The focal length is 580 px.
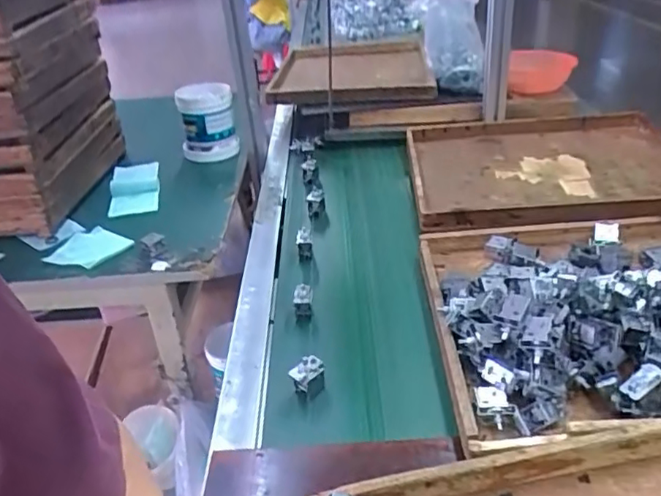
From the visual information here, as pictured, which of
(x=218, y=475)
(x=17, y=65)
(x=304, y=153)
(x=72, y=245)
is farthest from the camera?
(x=304, y=153)

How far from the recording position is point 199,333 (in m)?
1.329

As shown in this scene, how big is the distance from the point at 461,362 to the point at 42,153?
693 millimetres

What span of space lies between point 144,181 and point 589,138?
84.0 cm

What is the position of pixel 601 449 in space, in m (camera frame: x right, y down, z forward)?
(0.226, 0.168, 0.481)

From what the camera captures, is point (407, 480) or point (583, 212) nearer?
point (407, 480)

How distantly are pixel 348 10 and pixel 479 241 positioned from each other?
1.362m

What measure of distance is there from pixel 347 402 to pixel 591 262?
0.367 meters

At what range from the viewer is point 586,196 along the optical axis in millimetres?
921

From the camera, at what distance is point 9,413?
0.266 meters

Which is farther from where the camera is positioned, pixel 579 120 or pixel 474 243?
pixel 579 120

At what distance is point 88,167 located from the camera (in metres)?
1.198

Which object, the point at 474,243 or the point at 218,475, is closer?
the point at 218,475

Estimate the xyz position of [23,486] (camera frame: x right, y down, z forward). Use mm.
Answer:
(-147, 114, 276)

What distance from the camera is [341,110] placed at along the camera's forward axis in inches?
46.87

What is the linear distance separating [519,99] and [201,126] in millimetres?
618

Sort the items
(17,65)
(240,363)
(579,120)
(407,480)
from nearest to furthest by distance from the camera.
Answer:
(407,480), (240,363), (17,65), (579,120)

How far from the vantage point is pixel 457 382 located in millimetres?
611

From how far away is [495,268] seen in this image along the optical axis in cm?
76.8

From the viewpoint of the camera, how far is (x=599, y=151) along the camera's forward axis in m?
1.070

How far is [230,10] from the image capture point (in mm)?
1138

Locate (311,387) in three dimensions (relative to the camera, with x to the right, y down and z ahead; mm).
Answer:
(-21, 159, 657)

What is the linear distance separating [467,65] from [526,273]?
0.519 m
